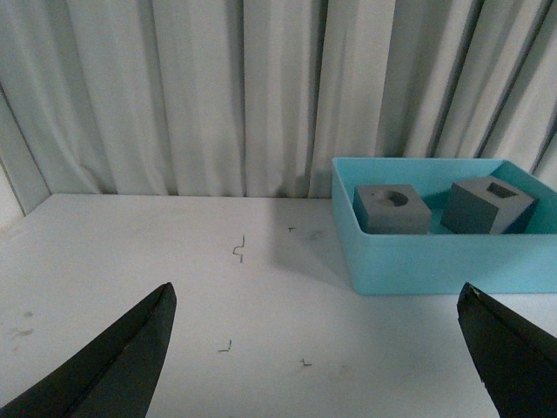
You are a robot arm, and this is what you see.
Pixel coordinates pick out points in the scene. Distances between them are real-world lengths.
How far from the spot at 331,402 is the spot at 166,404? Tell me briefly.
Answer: They're about 160 mm apart.
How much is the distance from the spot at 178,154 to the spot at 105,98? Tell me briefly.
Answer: Around 143 mm, point to point.
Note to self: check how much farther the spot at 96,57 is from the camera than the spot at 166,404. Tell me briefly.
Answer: Close to 189 mm.
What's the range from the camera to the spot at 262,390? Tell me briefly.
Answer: I'd estimate 349 mm.
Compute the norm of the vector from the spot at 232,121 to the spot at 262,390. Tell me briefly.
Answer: Just about 416 mm.
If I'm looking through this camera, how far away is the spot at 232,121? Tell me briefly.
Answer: Depth: 588 mm.
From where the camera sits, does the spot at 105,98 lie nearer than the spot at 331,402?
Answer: no
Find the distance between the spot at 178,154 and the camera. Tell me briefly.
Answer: It's about 618 mm away.
